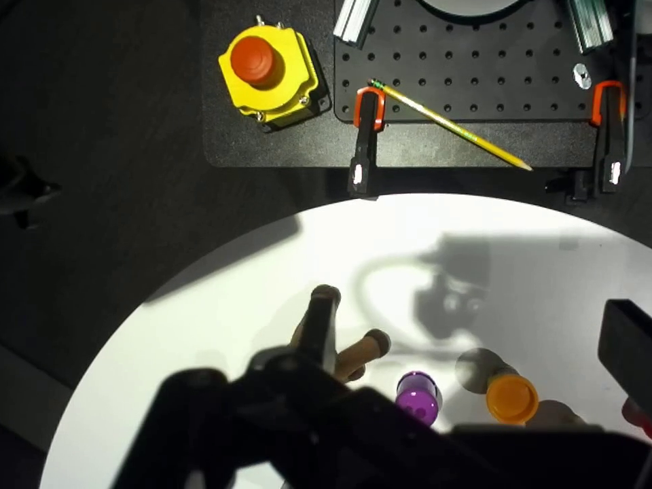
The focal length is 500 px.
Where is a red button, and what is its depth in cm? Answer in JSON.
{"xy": [265, 68], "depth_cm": 43.7}
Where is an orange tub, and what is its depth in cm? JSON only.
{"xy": [513, 400], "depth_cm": 49.9}
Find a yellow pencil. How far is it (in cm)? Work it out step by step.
Pixel: (451, 125)
Endpoints: (369, 80), (531, 170)
Size in pixels = √((531 − 369)² + (170 − 80)²) = 185 px
Actual size ≈ 18.5 cm
Depth = focal length × actual size / size in pixels = 500 × 18.5 / 185 = 50.0 cm
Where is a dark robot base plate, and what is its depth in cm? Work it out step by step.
Pixel: (500, 89)
Endpoints: (334, 61), (613, 59)
Size in pixels = √((613 − 334)² + (61 − 59)²) = 279 px
Actual size ≈ 27.4 cm
Depth = focal length × actual size / size in pixels = 500 × 27.4 / 279 = 49.1 cm
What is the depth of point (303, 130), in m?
0.532
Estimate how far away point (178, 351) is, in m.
0.599
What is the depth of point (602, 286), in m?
0.534
